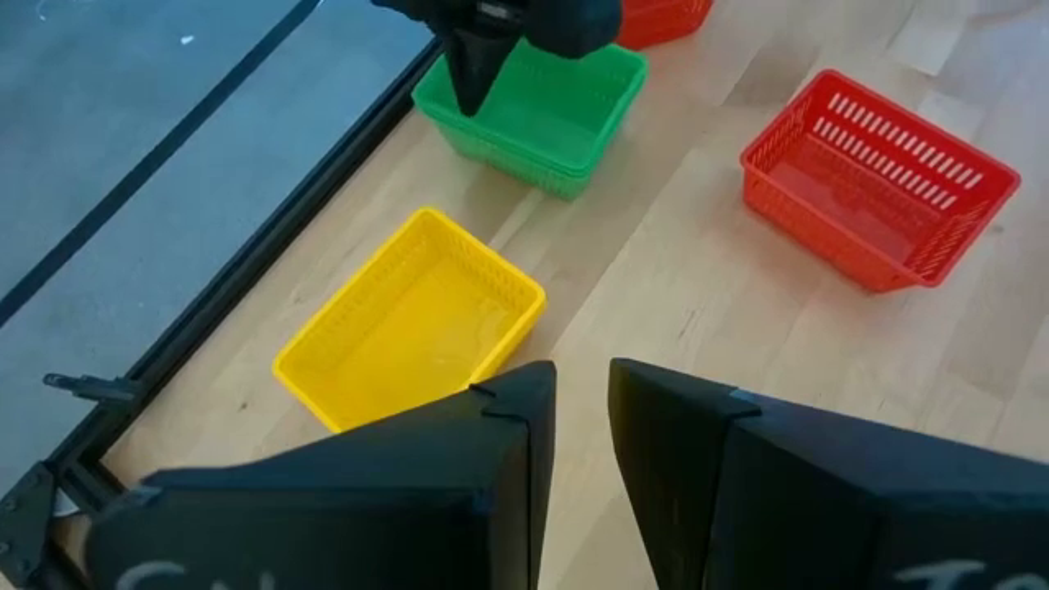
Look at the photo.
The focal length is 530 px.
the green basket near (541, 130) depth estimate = 18 inches
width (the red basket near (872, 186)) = 6 inches
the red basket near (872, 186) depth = 17 inches
